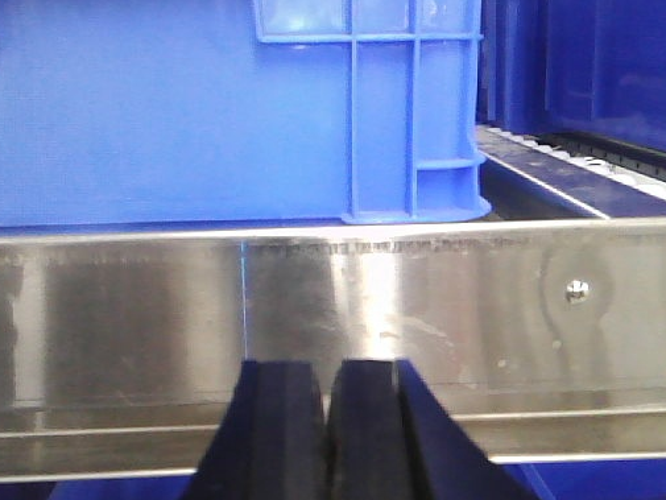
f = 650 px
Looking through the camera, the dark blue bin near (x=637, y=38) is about 44.5 cm away.
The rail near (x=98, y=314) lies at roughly 24.4 cm from the camera.
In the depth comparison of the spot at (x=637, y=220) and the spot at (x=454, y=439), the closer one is the spot at (x=454, y=439).
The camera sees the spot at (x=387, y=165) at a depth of 29.8 cm.
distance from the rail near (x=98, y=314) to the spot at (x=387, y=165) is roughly 13.9 cm
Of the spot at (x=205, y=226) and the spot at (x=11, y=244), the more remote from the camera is the spot at (x=205, y=226).
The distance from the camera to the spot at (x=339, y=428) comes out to 9.4 cm.
